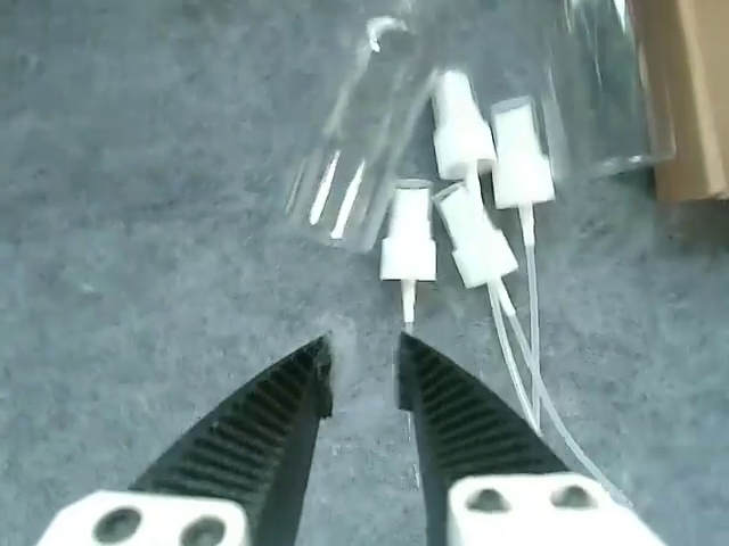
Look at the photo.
Quick one: depth of pixel (x=49, y=192) (mm)? A rough figure will do. Reply in plain English.
Somewhere near 244 millimeters.

Quick one: depth of pixel (x=193, y=207) (mm)? A rough figure will do. Reply in plain English.
Somewhere near 235 millimeters.

Quick one: depth of pixel (x=652, y=183) (mm)? A rough figure will do. Reply in plain English.
Somewhere near 207 millimeters.

